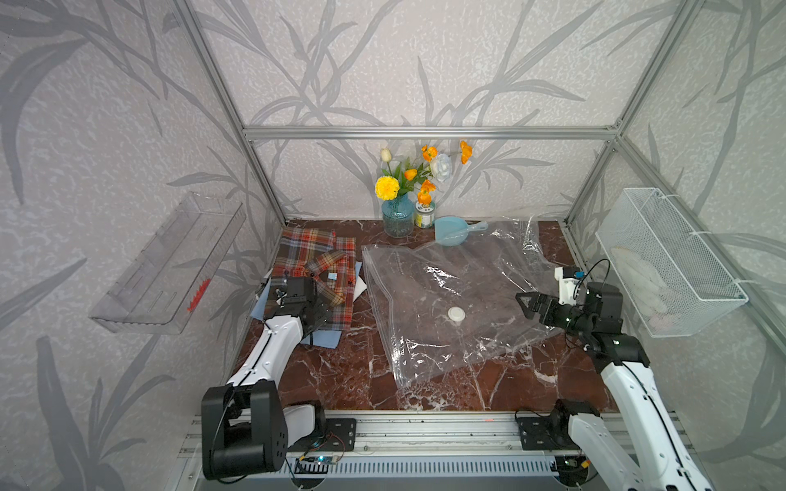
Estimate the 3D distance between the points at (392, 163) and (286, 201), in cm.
46.2
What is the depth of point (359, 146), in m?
1.024
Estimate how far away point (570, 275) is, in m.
0.689
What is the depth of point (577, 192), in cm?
117.0
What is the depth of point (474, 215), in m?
1.268
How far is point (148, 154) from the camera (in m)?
0.650
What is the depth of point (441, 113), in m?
0.944
